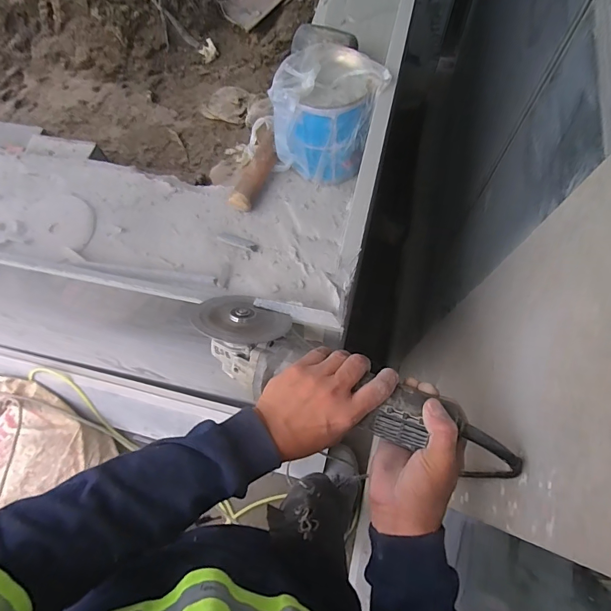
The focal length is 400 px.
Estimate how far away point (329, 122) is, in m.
0.456
